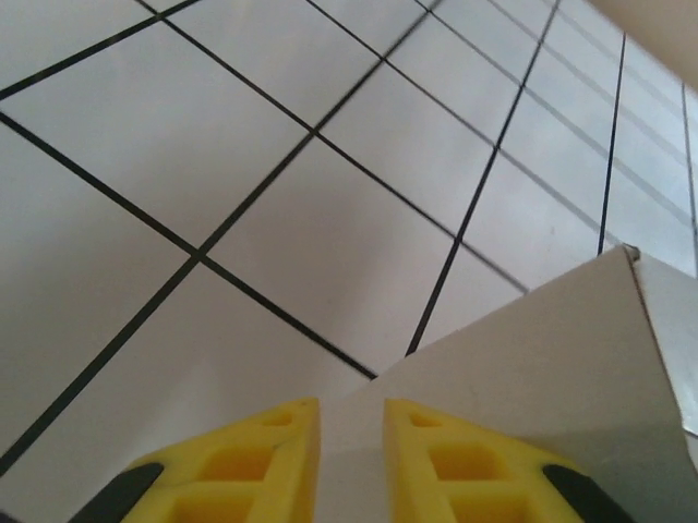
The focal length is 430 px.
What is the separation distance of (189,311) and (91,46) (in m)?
0.137

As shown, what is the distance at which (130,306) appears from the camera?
0.511 ft

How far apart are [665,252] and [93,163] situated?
39.4 centimetres

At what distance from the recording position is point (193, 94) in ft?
0.693

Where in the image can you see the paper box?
(545, 372)

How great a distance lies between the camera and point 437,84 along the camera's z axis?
12.14 inches

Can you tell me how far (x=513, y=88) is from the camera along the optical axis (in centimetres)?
35.4

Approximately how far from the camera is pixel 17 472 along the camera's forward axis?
0.123 meters

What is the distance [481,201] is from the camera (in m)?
0.269

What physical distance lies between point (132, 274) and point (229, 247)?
0.039 m

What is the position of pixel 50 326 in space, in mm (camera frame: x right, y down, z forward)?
(-99, 21, 143)

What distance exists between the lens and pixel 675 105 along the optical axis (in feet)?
1.661

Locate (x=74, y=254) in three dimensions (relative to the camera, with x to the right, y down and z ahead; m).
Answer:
(-0.099, -0.003, 0.156)

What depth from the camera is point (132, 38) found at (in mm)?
210

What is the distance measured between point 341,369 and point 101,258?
0.335 ft

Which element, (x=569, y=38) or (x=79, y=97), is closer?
(x=79, y=97)

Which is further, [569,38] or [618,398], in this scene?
[569,38]

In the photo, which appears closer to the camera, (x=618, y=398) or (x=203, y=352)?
(x=618, y=398)
